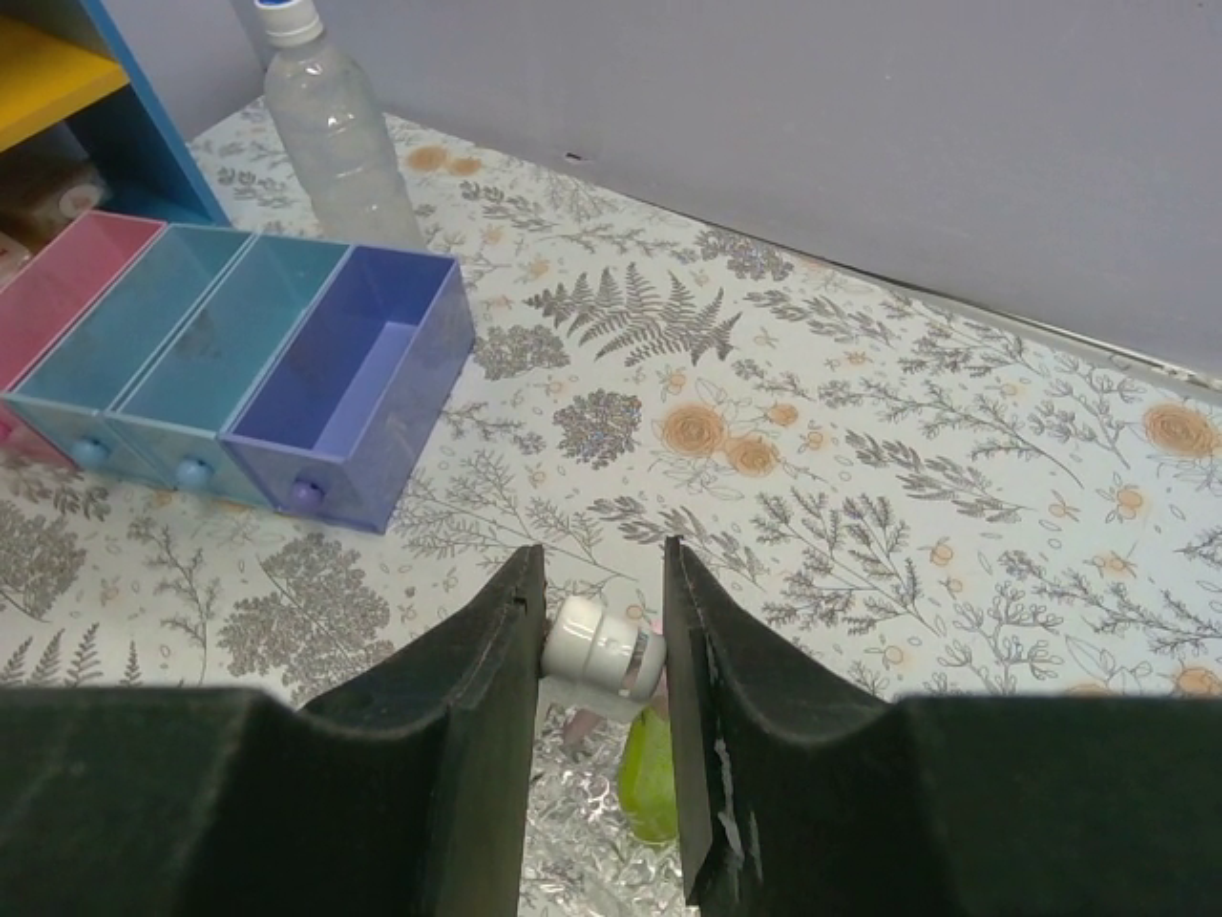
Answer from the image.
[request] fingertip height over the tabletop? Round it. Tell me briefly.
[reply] To bring its tips level with the tabletop, the hand must descend 24 centimetres.
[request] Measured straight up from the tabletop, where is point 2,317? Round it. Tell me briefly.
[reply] Measured up from the tabletop, point 2,317 is at 6 centimetres.
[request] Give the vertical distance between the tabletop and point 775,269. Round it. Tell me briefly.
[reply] Point 775,269 is 0 centimetres above the tabletop.
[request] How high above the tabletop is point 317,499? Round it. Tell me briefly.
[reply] Point 317,499 is 4 centimetres above the tabletop.
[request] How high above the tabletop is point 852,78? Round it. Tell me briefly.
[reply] Relative to the tabletop, the height of point 852,78 is 12 centimetres.
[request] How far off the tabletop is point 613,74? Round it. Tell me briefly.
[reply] Measured up from the tabletop, point 613,74 is at 8 centimetres.
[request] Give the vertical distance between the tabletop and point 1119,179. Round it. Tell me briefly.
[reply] Relative to the tabletop, the height of point 1119,179 is 10 centimetres.
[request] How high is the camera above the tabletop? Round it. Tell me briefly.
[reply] The lens's height over the tabletop is 38 centimetres.
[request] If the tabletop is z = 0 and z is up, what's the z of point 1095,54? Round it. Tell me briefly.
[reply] Measured up from the tabletop, point 1095,54 is at 16 centimetres.
